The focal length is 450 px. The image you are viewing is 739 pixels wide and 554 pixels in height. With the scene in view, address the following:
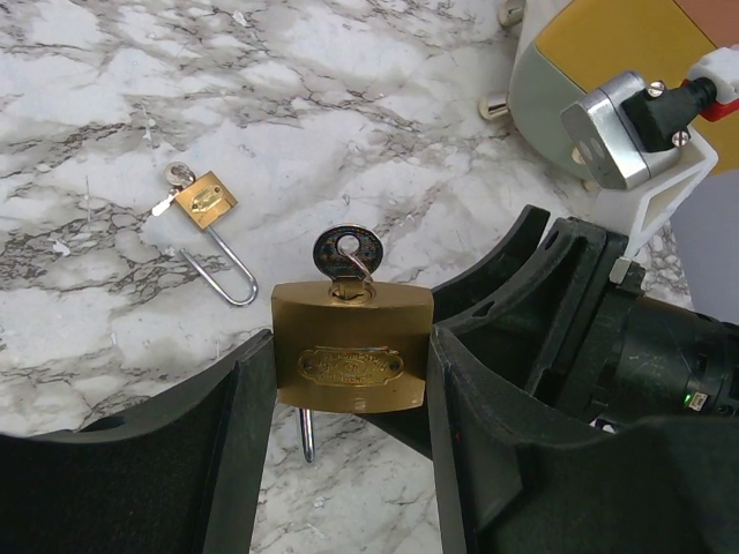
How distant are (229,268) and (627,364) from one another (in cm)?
22.8

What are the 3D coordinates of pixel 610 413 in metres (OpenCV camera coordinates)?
(0.093, 0.051, 0.177)

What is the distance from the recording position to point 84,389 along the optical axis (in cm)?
24.2

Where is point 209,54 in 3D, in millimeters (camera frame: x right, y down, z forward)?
(-114, -158, 311)

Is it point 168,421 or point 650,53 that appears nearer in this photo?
point 168,421

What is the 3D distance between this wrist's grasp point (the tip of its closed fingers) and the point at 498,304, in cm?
5.3

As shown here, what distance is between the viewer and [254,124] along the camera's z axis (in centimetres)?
31.8

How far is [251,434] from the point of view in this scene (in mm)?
112

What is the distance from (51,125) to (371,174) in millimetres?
209

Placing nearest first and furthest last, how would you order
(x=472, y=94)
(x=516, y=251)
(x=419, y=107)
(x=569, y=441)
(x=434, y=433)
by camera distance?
(x=569, y=441), (x=434, y=433), (x=516, y=251), (x=419, y=107), (x=472, y=94)

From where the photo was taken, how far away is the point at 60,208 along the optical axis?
0.251 m

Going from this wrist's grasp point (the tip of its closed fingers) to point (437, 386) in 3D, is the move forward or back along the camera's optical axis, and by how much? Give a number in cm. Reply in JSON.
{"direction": "back", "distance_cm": 2.3}

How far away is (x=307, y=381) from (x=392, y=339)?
0.093 feet

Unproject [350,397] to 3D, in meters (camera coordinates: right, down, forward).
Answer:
(-0.007, 0.034, 0.135)

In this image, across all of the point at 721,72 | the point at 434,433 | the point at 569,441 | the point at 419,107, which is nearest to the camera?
the point at 569,441

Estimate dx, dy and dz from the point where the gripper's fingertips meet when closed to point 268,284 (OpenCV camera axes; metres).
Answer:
(-0.063, -0.018, 0.153)

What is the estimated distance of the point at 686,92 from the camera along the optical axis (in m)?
0.160

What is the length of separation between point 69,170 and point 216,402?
0.238m

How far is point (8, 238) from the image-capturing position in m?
0.237

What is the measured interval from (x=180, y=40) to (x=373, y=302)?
274mm

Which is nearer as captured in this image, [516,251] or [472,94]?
[516,251]

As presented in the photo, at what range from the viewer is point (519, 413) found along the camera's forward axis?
8.0 cm

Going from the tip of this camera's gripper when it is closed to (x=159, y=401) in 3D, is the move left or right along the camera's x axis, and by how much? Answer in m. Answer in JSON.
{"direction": "left", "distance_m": 0.034}

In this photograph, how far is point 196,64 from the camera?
305 millimetres

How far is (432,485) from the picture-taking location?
1.100 ft

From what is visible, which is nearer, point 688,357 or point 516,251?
point 688,357
